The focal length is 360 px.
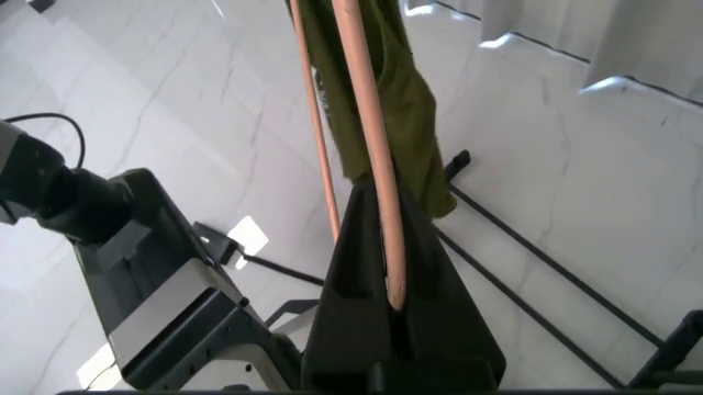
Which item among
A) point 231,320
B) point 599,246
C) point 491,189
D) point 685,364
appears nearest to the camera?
point 231,320

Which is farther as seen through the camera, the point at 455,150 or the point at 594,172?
the point at 455,150

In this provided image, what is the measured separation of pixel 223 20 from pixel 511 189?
177.9cm

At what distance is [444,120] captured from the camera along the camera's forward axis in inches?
51.53

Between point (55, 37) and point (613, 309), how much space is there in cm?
351.8

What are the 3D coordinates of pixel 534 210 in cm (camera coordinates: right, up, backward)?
(57.1, -3.8, -108.0)

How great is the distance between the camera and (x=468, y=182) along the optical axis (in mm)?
1181

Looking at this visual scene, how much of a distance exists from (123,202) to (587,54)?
4.681 ft

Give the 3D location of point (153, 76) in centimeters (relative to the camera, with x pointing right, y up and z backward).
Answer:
(-108.1, 67.4, -194.7)

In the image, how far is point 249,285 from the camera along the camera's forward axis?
122.6 cm

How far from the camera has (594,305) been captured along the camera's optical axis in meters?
0.926

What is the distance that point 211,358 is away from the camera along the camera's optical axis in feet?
1.316

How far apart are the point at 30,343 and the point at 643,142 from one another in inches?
91.09

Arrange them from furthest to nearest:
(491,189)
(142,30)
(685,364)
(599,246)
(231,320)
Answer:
(142,30)
(491,189)
(599,246)
(685,364)
(231,320)

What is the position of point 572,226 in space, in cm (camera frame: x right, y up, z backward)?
(65.7, -8.5, -102.6)

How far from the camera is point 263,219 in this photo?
133.1 cm

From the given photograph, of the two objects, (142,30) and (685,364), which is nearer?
(685,364)

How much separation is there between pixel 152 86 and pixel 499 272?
76.00 inches

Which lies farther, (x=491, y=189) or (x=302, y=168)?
(x=302, y=168)

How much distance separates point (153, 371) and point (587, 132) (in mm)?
1297

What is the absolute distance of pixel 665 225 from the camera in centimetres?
95.4

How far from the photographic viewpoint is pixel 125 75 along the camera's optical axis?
2.034m

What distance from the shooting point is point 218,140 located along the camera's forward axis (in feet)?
5.186
